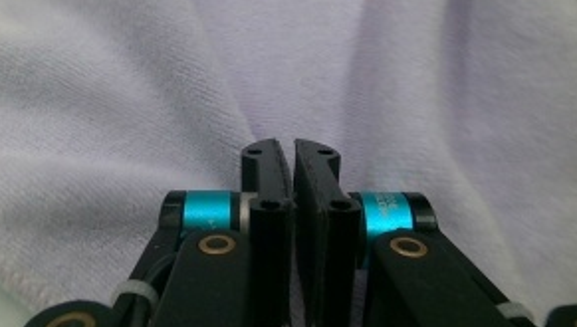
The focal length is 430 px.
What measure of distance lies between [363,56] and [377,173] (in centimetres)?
4.4

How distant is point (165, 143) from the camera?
0.352 ft

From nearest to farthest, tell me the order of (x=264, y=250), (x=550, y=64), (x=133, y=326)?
1. (x=133, y=326)
2. (x=264, y=250)
3. (x=550, y=64)

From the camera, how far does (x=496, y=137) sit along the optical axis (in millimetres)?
127

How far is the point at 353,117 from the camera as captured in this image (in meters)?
0.123

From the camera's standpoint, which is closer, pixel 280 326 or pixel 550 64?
pixel 280 326

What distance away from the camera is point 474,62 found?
0.474 ft

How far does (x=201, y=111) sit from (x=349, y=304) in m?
0.060

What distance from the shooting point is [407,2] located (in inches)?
5.60

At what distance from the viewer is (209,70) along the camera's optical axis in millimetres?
118

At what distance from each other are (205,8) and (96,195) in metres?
0.081

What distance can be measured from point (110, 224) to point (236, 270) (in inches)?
1.64

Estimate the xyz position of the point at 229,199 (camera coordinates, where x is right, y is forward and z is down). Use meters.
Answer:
(-0.012, 0.084, 0.007)

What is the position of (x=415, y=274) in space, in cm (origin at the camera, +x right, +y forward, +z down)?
(1.9, 6.8, 1.7)

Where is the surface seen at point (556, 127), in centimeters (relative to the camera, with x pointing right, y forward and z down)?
(7.1, 12.2, -1.0)

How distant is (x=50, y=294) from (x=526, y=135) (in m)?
0.125

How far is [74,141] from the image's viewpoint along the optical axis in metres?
0.102

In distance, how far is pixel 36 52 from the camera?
110mm

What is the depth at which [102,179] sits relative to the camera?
93mm

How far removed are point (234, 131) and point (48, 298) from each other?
5.7cm

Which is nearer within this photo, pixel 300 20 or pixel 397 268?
pixel 397 268

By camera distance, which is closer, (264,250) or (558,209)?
(264,250)

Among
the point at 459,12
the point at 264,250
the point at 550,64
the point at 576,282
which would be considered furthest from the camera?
the point at 459,12
